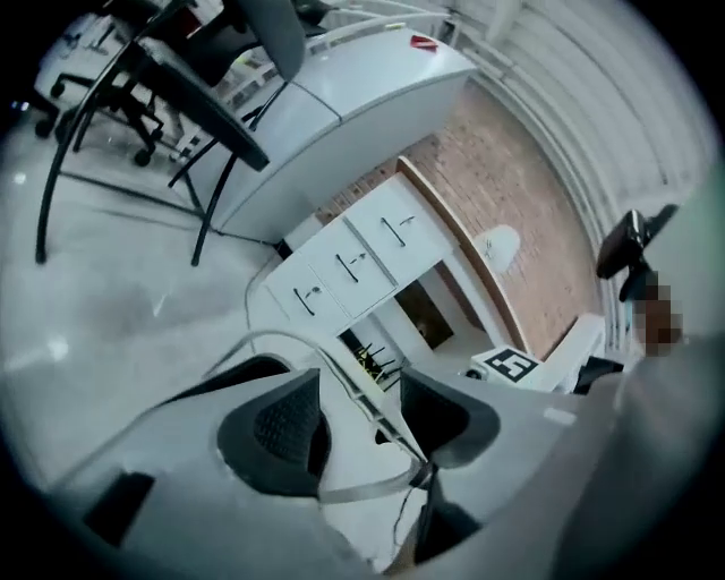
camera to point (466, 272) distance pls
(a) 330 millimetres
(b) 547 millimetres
b

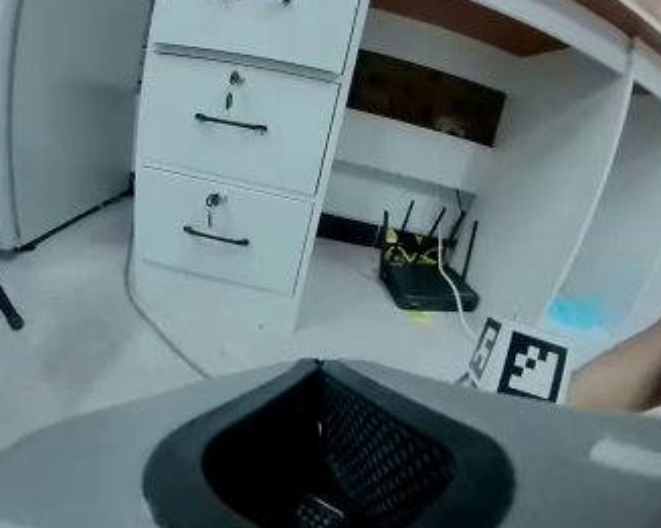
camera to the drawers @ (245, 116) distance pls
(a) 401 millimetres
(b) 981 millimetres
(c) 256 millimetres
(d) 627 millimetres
a

